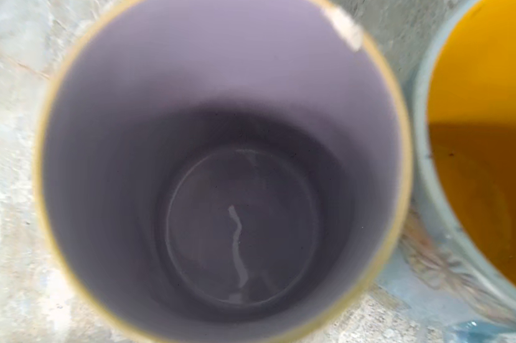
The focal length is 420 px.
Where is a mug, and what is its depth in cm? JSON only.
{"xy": [268, 250], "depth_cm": 19.6}
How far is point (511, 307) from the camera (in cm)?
8.9
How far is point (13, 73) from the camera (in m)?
0.232
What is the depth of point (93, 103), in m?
0.112
